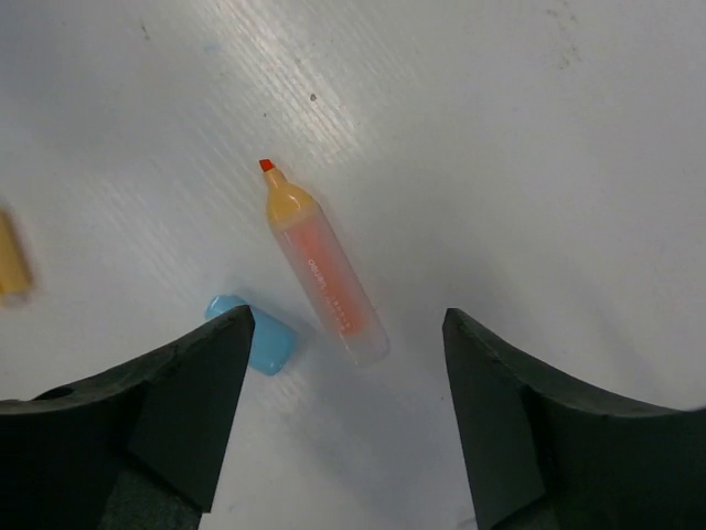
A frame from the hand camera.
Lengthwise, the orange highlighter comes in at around 4in.
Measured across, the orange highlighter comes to 1in.
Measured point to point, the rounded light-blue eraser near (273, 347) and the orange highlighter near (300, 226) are 2in apart.
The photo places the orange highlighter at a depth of 8in.
